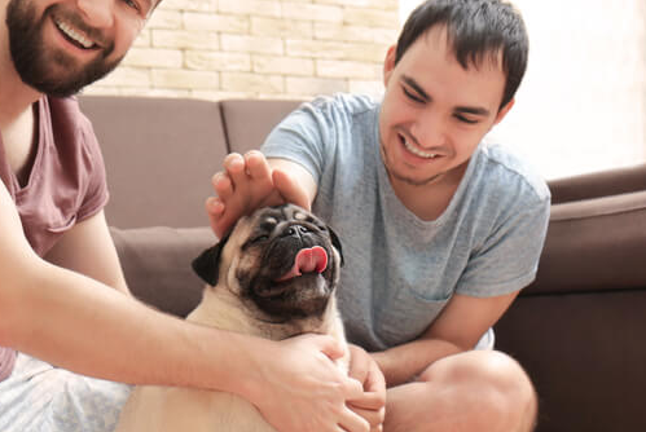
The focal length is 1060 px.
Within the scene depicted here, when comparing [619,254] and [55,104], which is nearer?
[55,104]

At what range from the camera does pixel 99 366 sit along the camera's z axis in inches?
50.5

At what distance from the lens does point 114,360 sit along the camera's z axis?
1.28 metres

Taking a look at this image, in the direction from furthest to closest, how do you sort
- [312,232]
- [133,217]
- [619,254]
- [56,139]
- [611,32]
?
[611,32] > [133,217] > [619,254] > [56,139] > [312,232]

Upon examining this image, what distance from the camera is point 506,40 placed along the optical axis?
1.83m

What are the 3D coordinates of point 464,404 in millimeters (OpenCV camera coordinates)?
(237, 319, 1810)

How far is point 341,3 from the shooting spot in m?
4.51

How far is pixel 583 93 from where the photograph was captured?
5.34 metres

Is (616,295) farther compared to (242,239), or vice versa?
(616,295)

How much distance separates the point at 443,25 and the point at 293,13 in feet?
8.55

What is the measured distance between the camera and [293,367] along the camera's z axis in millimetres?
1364

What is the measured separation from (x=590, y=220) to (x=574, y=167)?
8.89ft

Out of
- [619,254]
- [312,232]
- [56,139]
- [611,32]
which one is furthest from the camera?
[611,32]

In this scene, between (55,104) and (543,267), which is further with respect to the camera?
(543,267)

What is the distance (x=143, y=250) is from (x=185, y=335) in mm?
1137

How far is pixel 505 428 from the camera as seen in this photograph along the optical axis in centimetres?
185

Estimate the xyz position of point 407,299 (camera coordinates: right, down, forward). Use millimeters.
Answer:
(151, 151, 1930)

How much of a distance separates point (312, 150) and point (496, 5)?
407 millimetres

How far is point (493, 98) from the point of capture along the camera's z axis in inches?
71.6

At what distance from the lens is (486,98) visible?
1805mm

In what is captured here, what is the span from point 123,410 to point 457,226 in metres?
0.69

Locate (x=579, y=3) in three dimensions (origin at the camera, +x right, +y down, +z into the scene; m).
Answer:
(1.27, -1.06, 5.38)

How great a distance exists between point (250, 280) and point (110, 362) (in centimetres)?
26
